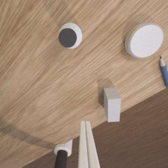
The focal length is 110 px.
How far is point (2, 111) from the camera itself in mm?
433

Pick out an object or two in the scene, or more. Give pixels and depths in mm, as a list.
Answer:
- can [144, 40]: 277 mm
- marker [165, 73]: 343 mm
- box [112, 104]: 330 mm
- bottle [70, 35]: 171 mm

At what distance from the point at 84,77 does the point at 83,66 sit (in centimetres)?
4.1

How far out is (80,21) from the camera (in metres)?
0.283

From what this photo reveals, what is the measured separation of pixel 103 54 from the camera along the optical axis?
0.326 meters

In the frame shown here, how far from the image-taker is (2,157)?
0.610 m

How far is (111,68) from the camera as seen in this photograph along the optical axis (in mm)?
348

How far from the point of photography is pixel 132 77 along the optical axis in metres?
0.364

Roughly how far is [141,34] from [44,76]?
0.311 m

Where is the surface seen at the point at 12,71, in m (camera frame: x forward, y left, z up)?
(0.348, 0.247, 0.044)

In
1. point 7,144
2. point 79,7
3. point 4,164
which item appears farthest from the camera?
point 4,164

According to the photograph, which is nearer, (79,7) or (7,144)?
(79,7)

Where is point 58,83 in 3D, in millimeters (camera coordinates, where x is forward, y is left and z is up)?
(372, 91, 3)

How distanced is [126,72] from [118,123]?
1501 mm

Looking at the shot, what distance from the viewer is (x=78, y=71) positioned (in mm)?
351

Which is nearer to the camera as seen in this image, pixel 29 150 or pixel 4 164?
pixel 29 150

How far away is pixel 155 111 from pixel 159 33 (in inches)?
63.00

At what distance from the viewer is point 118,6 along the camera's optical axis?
0.270 metres
